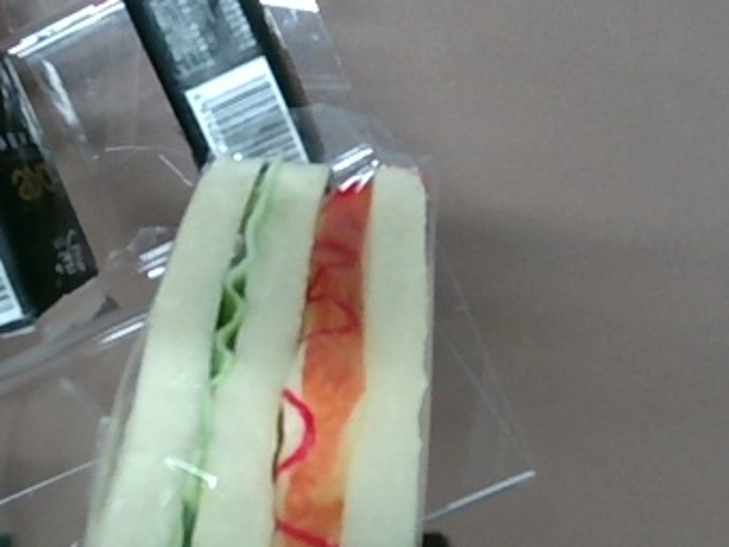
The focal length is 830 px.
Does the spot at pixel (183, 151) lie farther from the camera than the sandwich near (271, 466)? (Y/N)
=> Y.
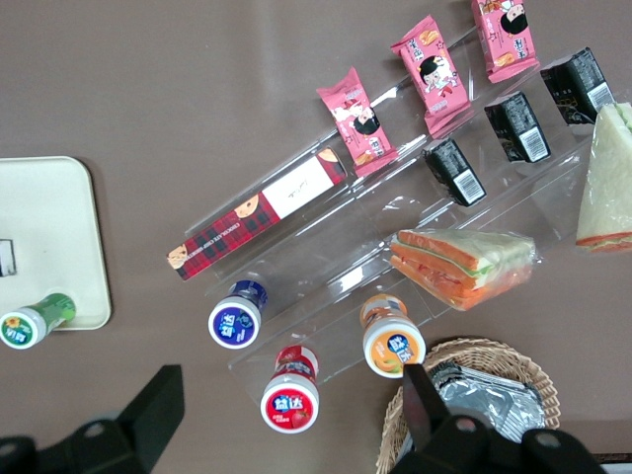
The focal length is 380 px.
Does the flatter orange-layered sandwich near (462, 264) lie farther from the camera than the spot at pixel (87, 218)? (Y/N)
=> N.
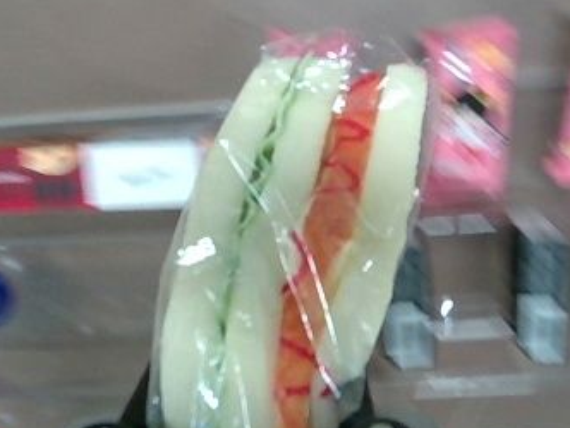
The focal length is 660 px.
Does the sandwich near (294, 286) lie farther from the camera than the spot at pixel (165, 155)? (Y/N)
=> N.
